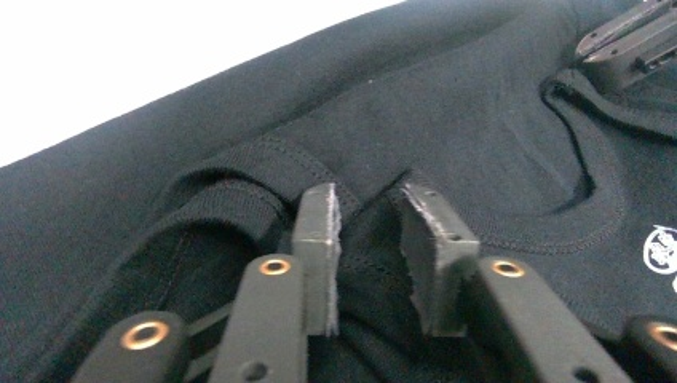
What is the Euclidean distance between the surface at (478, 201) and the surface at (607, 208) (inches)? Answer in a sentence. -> The distance of the surface at (478, 201) from the surface at (607, 208) is about 2.4 in.
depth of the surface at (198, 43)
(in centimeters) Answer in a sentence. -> The surface at (198, 43) sits 14.8 cm from the camera.
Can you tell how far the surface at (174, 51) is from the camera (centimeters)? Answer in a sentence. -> The camera is separated from the surface at (174, 51) by 14.2 cm.
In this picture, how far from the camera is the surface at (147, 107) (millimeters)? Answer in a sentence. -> Along the camera's viewing axis, the surface at (147, 107) is 114 mm out.
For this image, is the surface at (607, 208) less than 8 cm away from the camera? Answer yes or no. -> no
